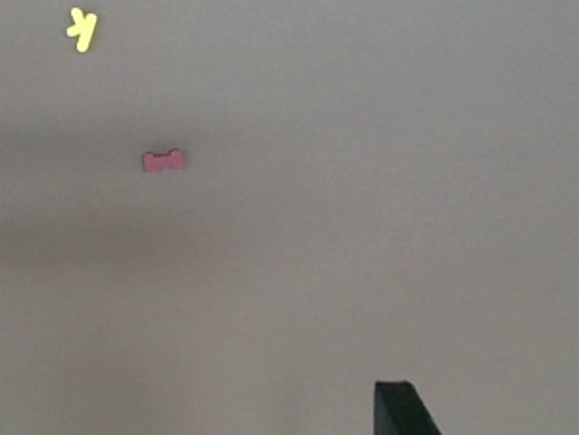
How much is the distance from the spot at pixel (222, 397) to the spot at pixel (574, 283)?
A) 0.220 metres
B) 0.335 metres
B
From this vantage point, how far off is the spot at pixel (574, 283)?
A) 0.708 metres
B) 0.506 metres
A
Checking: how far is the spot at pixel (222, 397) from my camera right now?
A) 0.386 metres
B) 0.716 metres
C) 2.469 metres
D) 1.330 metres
B
